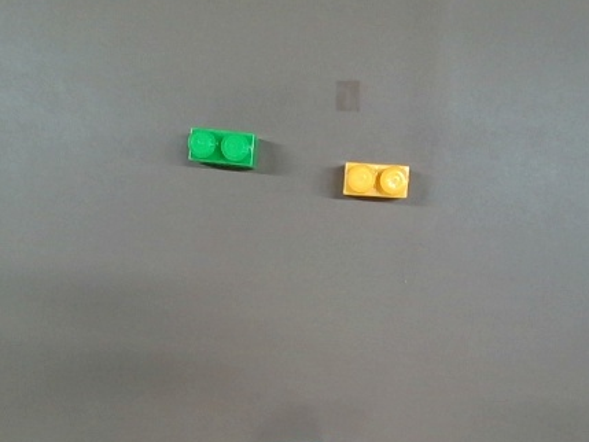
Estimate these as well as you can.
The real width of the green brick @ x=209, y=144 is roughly 1.3 inches.
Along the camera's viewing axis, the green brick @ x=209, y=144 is 19.9 inches out.
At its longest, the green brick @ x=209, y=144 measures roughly 2.5 inches.
